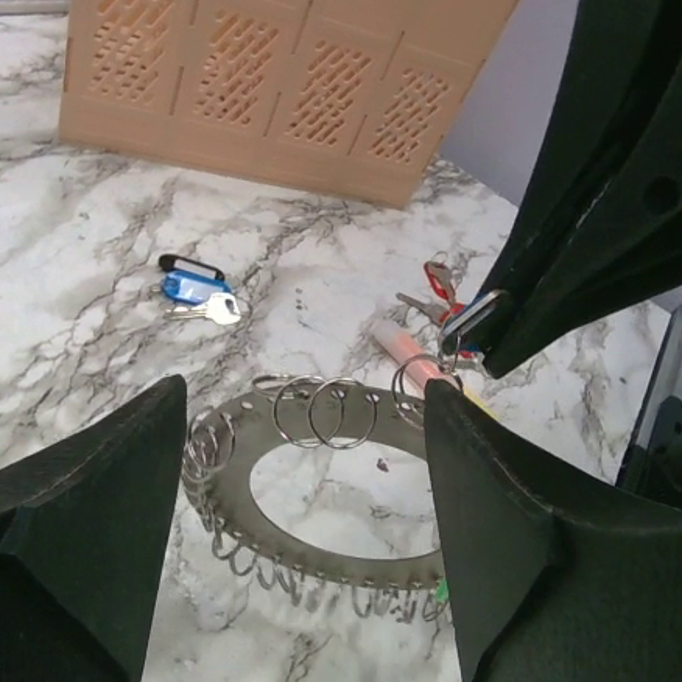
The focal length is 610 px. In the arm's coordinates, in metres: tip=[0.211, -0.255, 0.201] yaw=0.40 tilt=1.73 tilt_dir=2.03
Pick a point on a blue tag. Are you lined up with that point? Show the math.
Blue tag: at (190, 288)
Going straight down, the gripper lands at: (170, 667)
Error right in the image ≈ -0.034 m, ignoring height (the point only appears right of the landing spot because of the viewpoint)
Error up in the image ≈ 0.232 m
Image right, in the arm's axes = (cos(yaw), sin(yaw)) = (cos(0.40), sin(0.40)) = (0.921, 0.389)
Image up, in the arm's axes = (-sin(yaw), cos(yaw)) = (-0.389, 0.921)
Move = error right × image right + error up × image up = -0.034 × (0.921, 0.389) + 0.232 × (-0.389, 0.921) = (-0.122, 0.200) m
Goal = tip + move = (0.211, -0.255) + (-0.122, 0.200) = (0.089, -0.055) m
Length of the move = √((-0.122)² + 0.200²) = 0.234 m
Lined up (within 0.02 m)? 0.234 ≥ 0.02, so no
